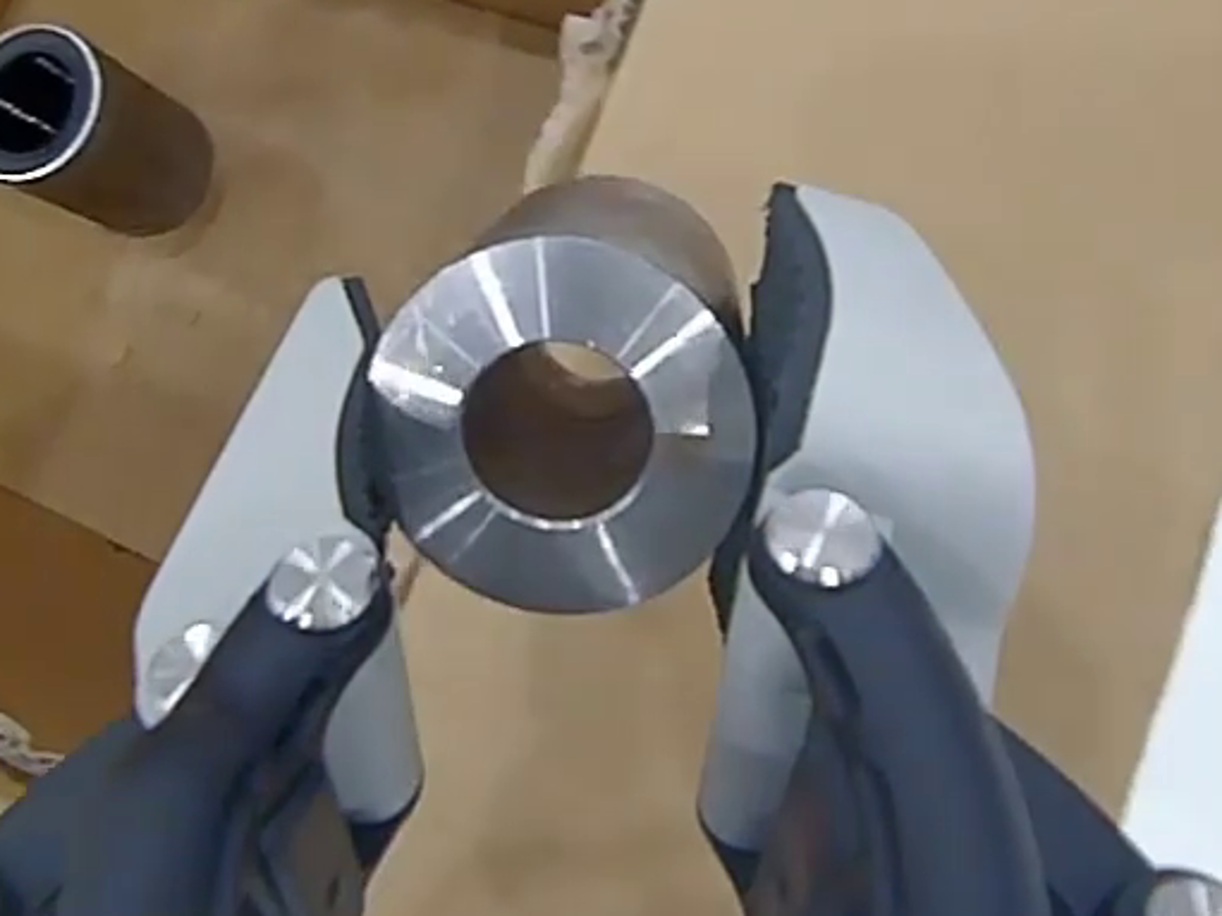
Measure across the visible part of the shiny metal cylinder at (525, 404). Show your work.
Actual size ~ 3.4 cm
Edges: (373, 427), (745, 373)
Size in the image = sqrt((745 - 373)**2 + (427 - 373)**2) = 376 px
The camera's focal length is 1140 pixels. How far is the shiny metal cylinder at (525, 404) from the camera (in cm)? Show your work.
Distance from the camera = focal length * actual size / size in the image = 1140 * 3.4 / 376 = 10.3 cm
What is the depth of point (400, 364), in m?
0.103
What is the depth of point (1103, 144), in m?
0.193
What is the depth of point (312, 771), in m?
0.082
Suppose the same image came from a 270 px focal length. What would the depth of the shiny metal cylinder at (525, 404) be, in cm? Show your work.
Distance from the camera = focal length * actual size / size in the image = 270 * 3.4 / 376 = 2.4 cm
